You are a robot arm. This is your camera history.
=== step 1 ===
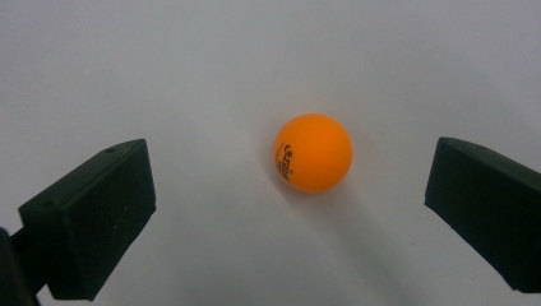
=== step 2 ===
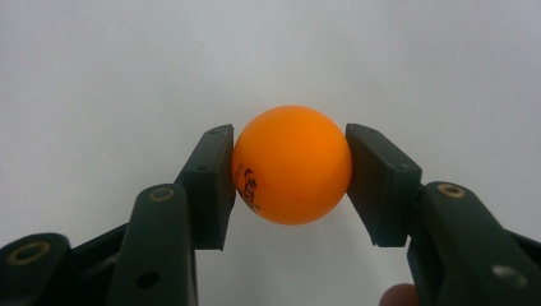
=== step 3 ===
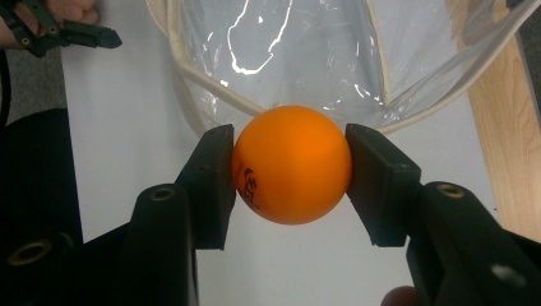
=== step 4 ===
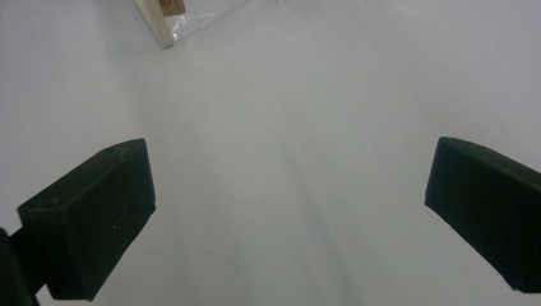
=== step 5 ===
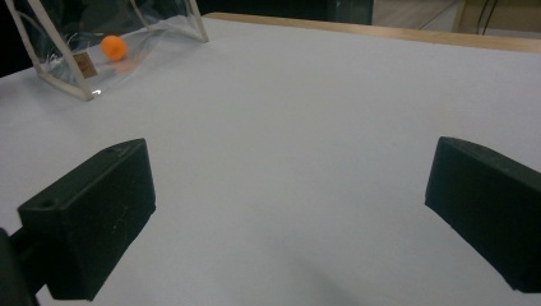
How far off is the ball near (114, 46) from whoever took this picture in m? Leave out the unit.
0.532

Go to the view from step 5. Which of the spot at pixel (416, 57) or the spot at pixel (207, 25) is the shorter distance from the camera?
spot at pixel (416, 57)

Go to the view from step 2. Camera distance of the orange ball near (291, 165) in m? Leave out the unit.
0.079

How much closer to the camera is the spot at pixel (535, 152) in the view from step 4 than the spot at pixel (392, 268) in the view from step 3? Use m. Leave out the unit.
0.131

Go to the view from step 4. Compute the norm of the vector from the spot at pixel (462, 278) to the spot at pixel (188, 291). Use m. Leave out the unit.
0.176

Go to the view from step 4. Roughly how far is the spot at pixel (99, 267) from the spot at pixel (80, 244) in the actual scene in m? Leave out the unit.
0.009

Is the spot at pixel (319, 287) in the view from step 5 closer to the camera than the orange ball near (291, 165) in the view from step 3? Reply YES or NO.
NO

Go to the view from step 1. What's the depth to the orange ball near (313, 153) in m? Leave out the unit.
0.127

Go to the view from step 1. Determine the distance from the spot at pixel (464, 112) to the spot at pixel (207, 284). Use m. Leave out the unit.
0.179

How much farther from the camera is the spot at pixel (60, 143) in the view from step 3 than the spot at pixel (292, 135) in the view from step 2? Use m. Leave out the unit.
0.371

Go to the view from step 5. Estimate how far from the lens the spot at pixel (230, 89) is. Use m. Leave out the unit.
0.340

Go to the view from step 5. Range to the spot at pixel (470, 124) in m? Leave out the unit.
0.227

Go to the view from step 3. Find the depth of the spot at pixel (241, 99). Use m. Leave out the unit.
0.114

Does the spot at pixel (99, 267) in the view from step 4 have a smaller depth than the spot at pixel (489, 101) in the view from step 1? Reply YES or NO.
YES

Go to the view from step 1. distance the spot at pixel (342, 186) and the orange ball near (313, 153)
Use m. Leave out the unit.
0.044

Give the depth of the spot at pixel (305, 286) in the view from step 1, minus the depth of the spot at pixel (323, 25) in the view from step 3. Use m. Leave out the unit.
-0.204

